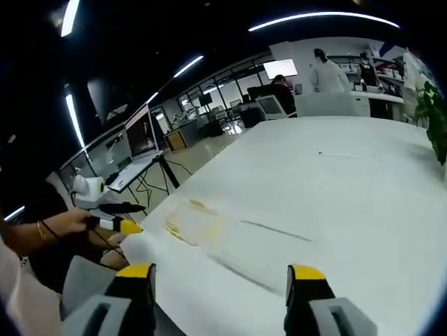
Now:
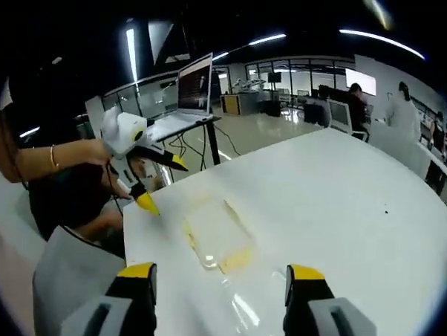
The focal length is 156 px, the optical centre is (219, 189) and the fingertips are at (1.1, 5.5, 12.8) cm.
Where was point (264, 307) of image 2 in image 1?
[253, 255]
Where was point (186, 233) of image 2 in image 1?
[170, 230]
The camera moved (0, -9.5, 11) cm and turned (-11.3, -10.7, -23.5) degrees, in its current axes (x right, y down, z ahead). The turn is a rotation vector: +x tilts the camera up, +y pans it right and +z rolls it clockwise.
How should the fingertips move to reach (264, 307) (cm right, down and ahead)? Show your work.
Same point in image 1: (253, 255)
Lens distortion: too large to triangulate
Estimated depth ≈ 17.3 cm
Right of the camera ≈ 6.6 cm
Down from the camera ≈ 17.2 cm
Offset = (right, down, depth) - fingertips = (6.6, 17.2, 17.3) - (1.1, 5.5, 12.8) = (5.5, 11.7, 4.5) cm
If I closed now, would that point be between the fingertips? no
